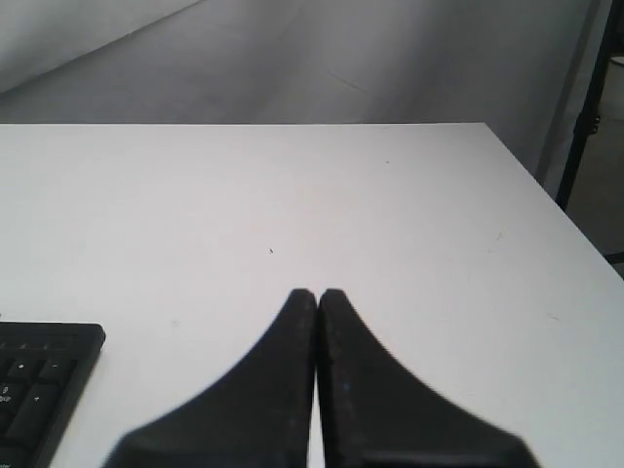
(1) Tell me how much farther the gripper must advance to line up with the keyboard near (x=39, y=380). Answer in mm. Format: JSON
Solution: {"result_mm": 129}
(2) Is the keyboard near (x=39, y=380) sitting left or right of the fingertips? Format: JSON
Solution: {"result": "left"}
